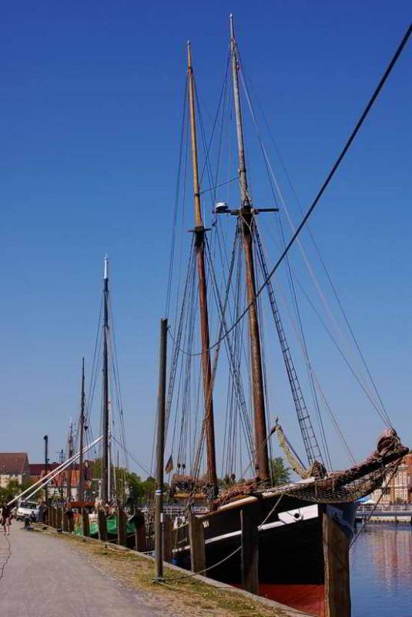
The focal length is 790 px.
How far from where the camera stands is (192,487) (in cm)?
3450

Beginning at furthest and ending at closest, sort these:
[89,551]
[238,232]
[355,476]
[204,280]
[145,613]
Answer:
[204,280] → [238,232] → [89,551] → [355,476] → [145,613]

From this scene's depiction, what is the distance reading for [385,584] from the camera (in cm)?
4081

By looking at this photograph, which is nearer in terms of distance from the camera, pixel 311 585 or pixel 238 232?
pixel 311 585

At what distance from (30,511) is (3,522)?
41.6 meters

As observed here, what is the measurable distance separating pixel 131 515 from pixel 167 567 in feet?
77.6

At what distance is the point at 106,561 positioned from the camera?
23609 millimetres

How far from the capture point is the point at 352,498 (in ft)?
78.5

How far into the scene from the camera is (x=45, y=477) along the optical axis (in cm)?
6009

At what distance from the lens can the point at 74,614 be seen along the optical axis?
1299 centimetres

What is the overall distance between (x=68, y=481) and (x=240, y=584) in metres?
47.7

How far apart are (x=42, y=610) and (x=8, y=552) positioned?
46.2 ft

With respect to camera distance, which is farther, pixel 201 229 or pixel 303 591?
pixel 201 229

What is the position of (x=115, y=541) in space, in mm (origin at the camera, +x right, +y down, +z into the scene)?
(-4503, 11543, 39000)

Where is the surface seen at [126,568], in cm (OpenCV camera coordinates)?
(-217, 707, 2148)

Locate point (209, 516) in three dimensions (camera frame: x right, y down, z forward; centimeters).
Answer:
(11, 738, 2800)

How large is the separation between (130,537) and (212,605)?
85.5ft

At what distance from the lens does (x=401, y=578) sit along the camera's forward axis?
44.4 metres

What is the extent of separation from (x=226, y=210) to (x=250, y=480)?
1383 cm

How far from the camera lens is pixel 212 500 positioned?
1245 inches

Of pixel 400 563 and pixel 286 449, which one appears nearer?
pixel 286 449

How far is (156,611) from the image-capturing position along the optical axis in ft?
45.4

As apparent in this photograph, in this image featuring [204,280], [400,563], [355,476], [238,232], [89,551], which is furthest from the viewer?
[400,563]
